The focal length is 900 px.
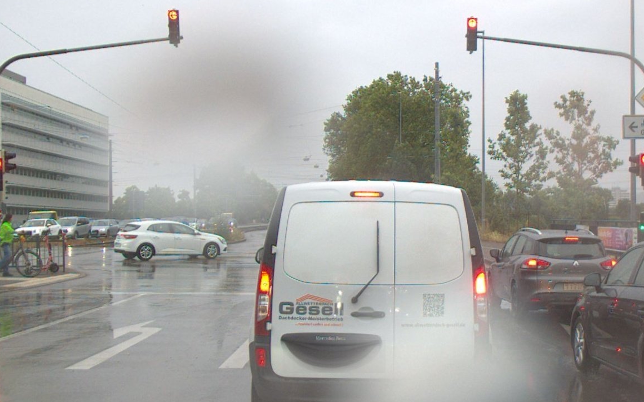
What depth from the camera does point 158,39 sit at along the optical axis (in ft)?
77.5

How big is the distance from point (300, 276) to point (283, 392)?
2.49 ft

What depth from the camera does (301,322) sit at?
6.16 m

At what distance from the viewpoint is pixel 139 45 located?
78.0 ft

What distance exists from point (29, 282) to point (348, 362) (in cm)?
1825

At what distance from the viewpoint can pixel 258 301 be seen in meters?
6.18

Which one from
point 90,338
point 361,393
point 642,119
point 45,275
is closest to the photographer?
point 361,393

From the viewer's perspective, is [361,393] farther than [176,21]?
No

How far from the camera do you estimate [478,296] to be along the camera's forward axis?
20.2 feet

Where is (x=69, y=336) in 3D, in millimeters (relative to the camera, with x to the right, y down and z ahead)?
(-3331, 1713, 12186)

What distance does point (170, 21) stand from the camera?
23405 mm

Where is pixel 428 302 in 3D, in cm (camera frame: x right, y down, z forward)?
(73, 67, 612)

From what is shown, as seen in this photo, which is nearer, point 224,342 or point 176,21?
point 224,342

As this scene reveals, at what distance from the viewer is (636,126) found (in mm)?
22969

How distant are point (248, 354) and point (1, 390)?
1934 cm

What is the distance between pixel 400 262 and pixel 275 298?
0.89 meters

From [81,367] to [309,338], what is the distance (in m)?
4.22

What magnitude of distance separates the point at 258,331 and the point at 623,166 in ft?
62.3

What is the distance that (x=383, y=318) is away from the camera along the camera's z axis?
6.12 metres

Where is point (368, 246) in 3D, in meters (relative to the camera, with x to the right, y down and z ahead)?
(0.32, 0.30, 6.14)

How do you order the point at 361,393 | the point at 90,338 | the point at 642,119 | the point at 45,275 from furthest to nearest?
1. the point at 45,275
2. the point at 642,119
3. the point at 90,338
4. the point at 361,393

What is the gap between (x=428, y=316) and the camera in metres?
6.10
